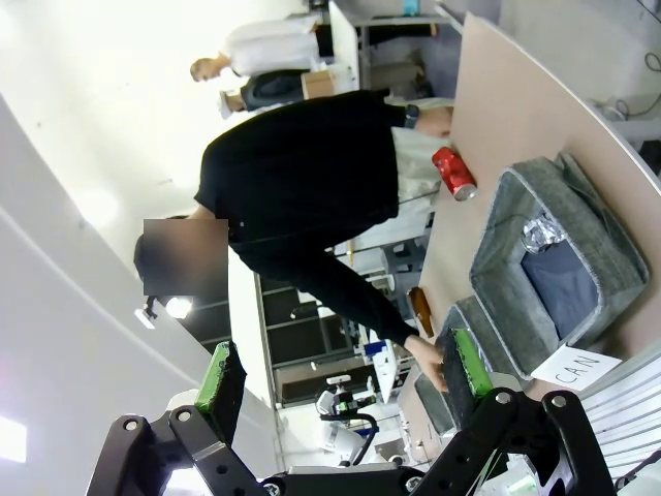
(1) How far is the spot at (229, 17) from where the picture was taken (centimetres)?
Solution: about 279.6 cm
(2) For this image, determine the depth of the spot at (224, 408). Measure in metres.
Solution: about 0.115 m
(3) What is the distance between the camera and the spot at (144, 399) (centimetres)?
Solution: about 234.4 cm
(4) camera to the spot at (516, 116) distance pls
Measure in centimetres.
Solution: about 52.5 cm
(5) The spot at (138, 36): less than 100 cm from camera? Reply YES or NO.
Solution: NO
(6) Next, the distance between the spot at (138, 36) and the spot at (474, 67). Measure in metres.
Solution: about 3.324 m
